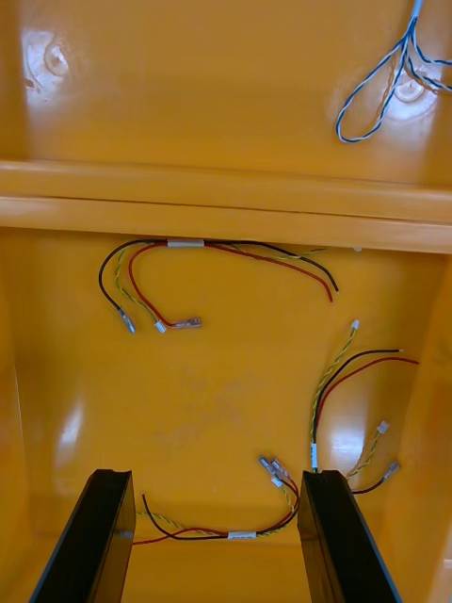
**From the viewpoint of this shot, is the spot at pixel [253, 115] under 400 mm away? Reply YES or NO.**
YES.

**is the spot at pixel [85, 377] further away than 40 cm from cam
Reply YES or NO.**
NO.

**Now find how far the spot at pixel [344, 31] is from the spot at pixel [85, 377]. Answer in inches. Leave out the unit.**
11.0

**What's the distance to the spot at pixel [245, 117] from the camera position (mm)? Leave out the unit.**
224

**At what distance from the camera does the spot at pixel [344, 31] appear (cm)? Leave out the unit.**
21.0

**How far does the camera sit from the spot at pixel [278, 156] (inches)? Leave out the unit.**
9.1

